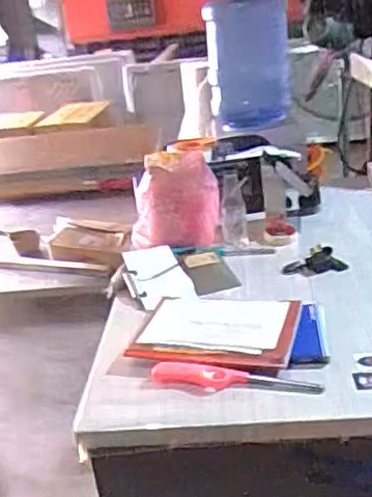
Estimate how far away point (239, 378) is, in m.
0.99
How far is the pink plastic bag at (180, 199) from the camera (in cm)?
148.6
